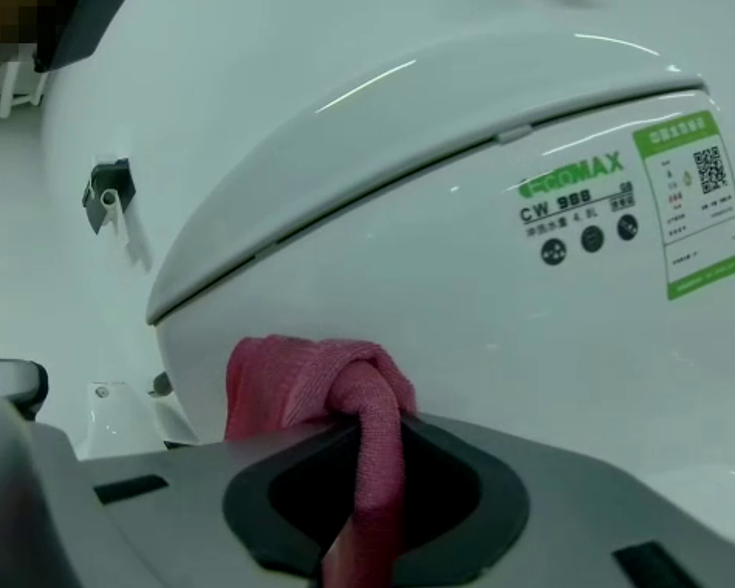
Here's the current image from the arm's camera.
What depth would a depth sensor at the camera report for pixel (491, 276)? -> 75 mm.
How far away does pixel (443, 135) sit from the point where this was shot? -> 67 mm.
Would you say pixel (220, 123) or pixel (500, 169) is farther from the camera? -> Pixel (220, 123).
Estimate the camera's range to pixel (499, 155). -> 64 mm.
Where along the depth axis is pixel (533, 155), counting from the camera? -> 61 mm.
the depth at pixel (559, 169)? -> 59 mm.
